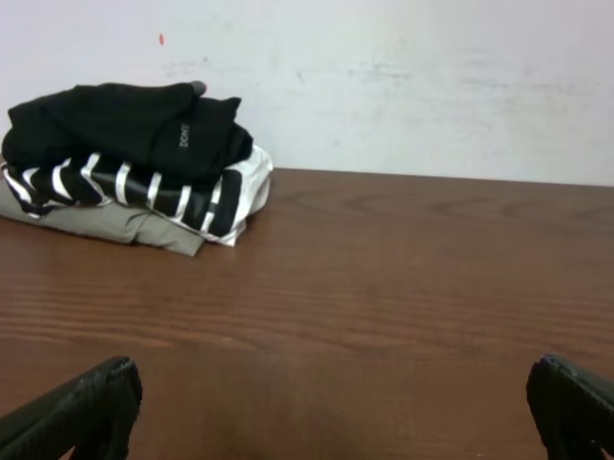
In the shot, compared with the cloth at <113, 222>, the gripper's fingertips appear lower.
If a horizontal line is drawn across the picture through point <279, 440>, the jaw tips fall above it.
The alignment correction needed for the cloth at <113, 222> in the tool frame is 0.215 m left and 0.096 m down.
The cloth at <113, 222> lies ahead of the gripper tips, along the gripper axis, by 0.289 m.
